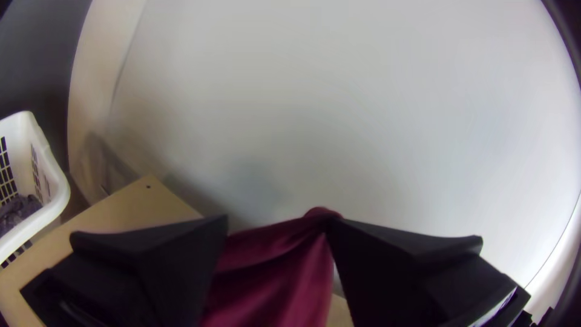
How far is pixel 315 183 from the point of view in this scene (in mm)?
375

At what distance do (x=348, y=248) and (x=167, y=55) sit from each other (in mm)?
499

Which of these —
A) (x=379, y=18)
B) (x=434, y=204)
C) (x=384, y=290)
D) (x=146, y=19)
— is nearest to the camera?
(x=384, y=290)

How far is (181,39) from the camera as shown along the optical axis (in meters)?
0.36

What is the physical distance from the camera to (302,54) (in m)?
0.31

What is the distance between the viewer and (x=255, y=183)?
1.341 feet

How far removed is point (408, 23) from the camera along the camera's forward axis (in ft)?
0.77

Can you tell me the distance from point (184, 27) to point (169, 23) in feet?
0.19

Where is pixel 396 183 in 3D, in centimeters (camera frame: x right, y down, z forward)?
(21.9, 2.8, 33.2)

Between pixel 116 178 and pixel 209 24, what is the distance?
579 millimetres

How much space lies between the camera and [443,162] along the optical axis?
293 millimetres

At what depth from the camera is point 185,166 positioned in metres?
0.45

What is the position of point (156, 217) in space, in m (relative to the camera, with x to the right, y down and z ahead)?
(-0.187, 0.077, 0.284)

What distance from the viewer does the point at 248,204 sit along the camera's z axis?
1.400 feet

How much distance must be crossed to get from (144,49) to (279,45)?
0.36 m

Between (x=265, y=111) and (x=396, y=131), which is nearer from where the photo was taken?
(x=396, y=131)

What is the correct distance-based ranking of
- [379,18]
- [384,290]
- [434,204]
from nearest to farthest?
[384,290] < [379,18] < [434,204]

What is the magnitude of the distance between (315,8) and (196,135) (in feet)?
1.10

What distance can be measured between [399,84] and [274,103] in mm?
218

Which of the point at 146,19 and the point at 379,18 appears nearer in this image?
the point at 379,18

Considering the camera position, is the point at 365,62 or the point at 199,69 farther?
the point at 199,69

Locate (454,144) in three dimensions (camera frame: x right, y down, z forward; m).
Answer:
(0.326, -0.043, 0.276)

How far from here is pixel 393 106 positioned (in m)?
0.29
